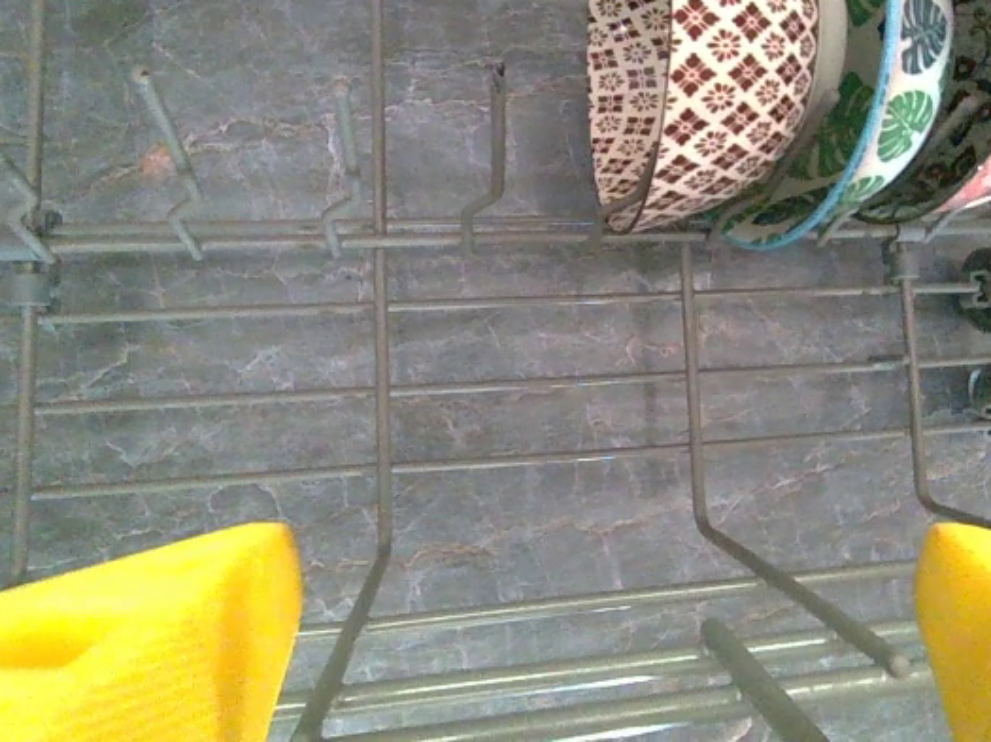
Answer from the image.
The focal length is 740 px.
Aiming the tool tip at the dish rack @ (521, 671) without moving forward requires 18 mm to the left and 63 mm down.
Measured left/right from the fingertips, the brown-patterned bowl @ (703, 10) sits 21 mm to the right.
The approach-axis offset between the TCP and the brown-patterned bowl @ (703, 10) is 110 mm.
